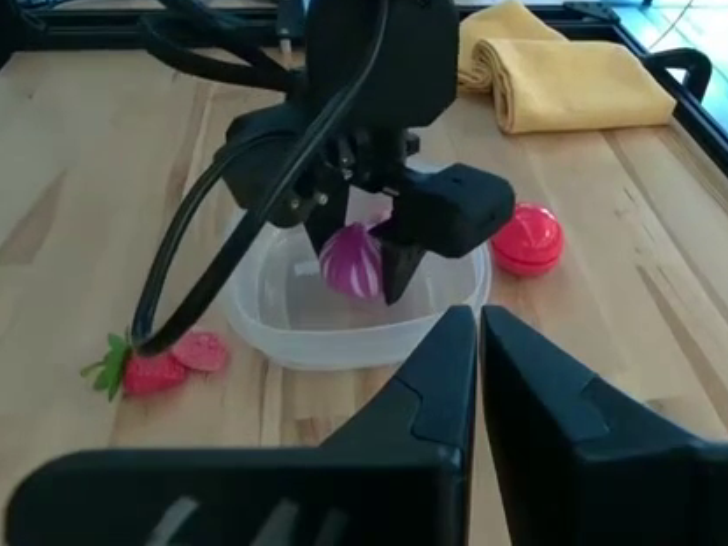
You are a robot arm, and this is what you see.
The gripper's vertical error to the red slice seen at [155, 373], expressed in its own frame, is 5.5 inches down.
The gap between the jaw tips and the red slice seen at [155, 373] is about 11.4 inches.
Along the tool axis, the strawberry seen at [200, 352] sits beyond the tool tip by 8.2 inches.
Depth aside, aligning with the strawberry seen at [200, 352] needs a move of 6.0 inches to the left and 5.4 inches down.
